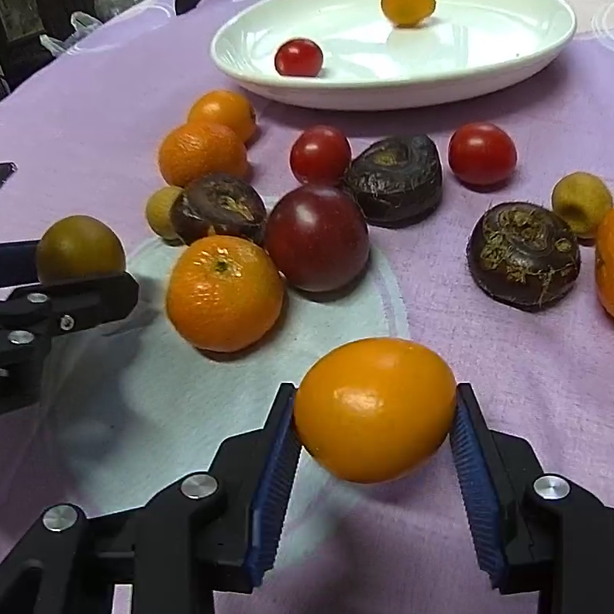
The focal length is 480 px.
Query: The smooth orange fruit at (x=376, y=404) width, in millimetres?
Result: approximately 37 millimetres
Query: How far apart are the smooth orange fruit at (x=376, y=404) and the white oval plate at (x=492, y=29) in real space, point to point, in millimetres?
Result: approximately 319 millimetres
